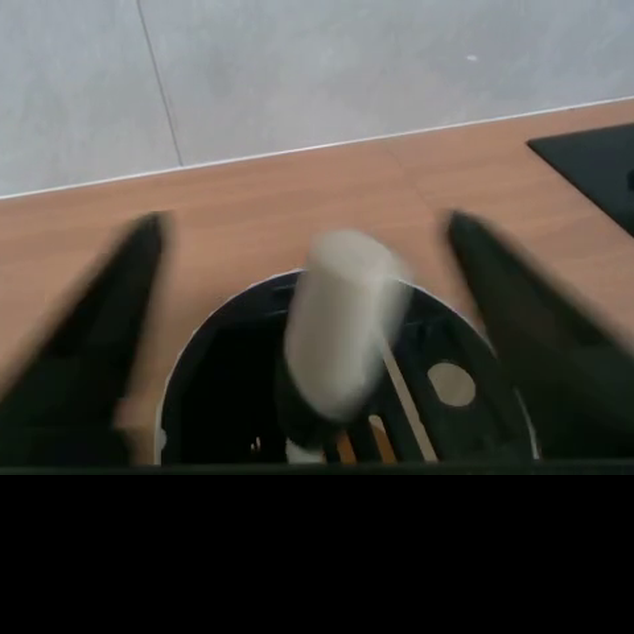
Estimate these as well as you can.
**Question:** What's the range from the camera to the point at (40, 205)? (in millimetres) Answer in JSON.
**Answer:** {"result_mm": 539}

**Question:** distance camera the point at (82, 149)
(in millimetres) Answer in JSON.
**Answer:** {"result_mm": 588}

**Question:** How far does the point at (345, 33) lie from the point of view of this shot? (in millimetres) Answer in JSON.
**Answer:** {"result_mm": 583}

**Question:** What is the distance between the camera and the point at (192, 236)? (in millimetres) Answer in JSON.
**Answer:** {"result_mm": 509}

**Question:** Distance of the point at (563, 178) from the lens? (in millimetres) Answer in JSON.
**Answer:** {"result_mm": 572}

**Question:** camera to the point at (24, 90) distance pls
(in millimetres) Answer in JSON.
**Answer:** {"result_mm": 511}

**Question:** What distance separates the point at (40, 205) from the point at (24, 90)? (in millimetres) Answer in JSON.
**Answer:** {"result_mm": 149}

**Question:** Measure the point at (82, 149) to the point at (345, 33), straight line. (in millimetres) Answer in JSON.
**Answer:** {"result_mm": 406}

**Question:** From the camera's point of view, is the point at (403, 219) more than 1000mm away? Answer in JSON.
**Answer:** {"result": false}

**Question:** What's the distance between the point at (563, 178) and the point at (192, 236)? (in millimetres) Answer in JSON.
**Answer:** {"result_mm": 476}

